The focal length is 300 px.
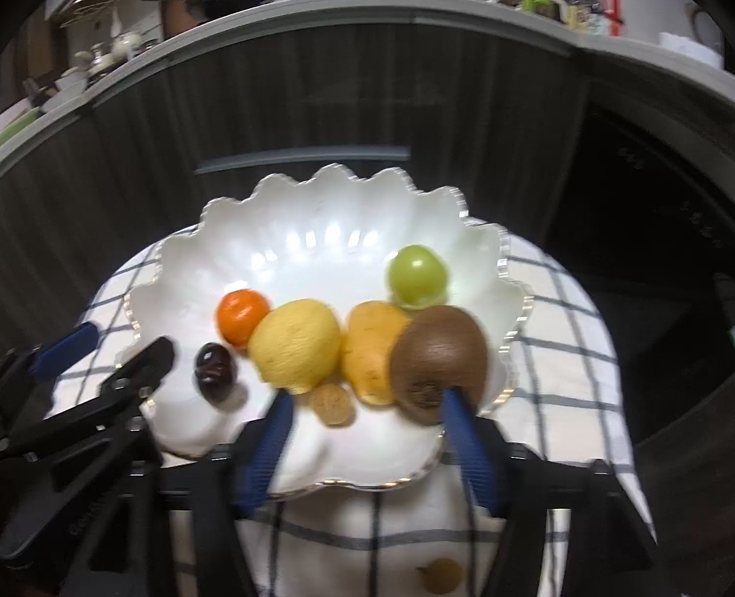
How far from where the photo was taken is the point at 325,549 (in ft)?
0.421

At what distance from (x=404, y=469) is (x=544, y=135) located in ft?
2.472

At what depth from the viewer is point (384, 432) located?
0.553 ft

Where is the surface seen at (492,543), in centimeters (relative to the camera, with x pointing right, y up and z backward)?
(7.5, -14.5, -12.3)

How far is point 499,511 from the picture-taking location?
58 mm

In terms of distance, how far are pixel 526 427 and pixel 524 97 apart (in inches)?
26.44

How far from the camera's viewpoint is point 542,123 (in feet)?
1.731

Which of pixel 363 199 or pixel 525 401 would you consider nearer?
pixel 525 401

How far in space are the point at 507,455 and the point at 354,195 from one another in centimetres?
26.6

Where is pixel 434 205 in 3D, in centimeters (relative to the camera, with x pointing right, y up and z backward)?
(5.8, 8.2, -25.2)

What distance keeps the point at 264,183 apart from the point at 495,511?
0.306m

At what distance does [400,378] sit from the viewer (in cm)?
13.4

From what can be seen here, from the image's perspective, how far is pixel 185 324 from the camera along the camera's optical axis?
0.212m

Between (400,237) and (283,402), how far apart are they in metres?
0.209

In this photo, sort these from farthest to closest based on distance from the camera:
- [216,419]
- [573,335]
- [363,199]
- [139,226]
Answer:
[139,226] > [363,199] > [573,335] > [216,419]

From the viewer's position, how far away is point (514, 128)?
55.7cm

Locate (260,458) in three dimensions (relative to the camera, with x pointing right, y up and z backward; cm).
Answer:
(-3.1, -4.5, -7.3)

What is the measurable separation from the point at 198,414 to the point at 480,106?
2.361ft

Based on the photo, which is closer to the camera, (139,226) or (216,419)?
(216,419)

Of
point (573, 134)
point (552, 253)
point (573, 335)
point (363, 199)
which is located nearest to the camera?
point (573, 335)

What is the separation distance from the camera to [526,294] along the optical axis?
0.527ft

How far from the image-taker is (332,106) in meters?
0.576
